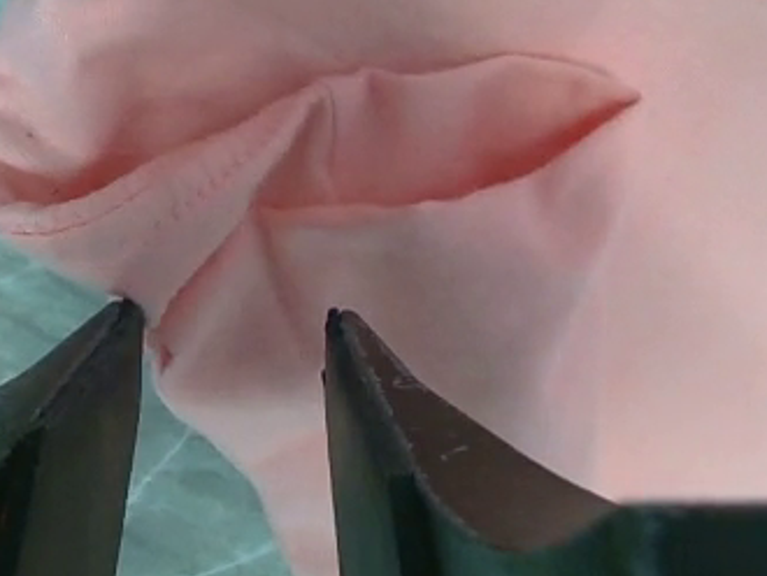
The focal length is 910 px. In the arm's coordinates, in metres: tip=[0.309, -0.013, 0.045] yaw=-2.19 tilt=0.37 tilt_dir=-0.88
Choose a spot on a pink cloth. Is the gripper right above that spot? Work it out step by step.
Pink cloth: at (563, 36)
Going straight down, the gripper lands at: (226, 255)
Offset right in the image ≈ 0.062 m
Offset up in the image ≈ 0.038 m
Image right, in the arm's axes = (cos(yaw), sin(yaw)) = (cos(-2.19), sin(-2.19)) = (-0.580, -0.814)
Image up, in the arm's axes = (-sin(yaw), cos(yaw)) = (0.814, -0.580)
Move = offset right * image right + offset up * image up = 0.062 * (-0.580, -0.814) + 0.038 * (0.814, -0.580) = (-0.005, -0.073) m
New position = tip + move = (0.309, -0.013) + (-0.005, -0.073) = (0.304, -0.086) m
Length of the move = sqrt((-0.005)^2 + (-0.073)^2) = 0.073 m
Lined up (within 0.02 m)? 0.073 >= 0.02, so no
